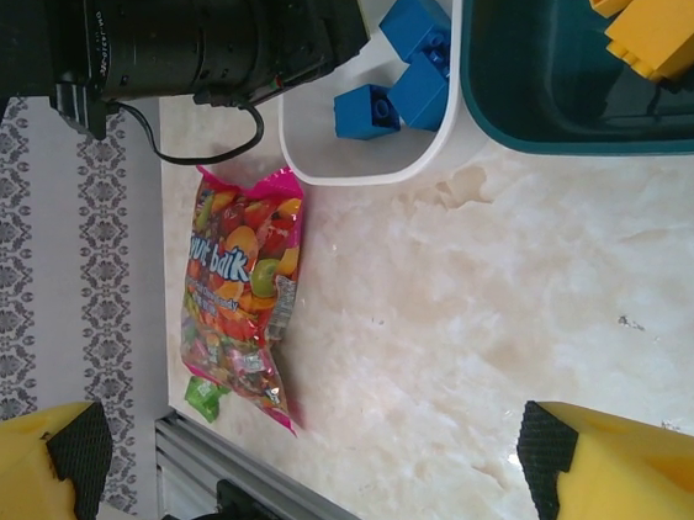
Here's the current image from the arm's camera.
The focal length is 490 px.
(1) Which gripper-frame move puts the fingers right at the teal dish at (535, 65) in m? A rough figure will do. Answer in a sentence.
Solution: Reaching the teal dish at (535, 65) means the fingers travel 0.13m to the right, 0.04m up and 0.23m forward.
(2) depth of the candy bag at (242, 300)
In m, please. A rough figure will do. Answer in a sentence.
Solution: The candy bag at (242, 300) lies at roughly 0.45m from the camera.
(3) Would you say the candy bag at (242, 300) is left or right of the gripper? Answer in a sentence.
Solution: To grasp the candy bag at (242, 300), the jaws have to slide left.
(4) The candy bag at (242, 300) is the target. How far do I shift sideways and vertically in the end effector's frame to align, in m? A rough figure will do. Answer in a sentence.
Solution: Aligning the claw with the candy bag at (242, 300) in gripper coordinates takes 0.06m to the left and 0.17m down.
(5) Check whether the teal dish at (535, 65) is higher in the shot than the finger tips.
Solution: Yes.
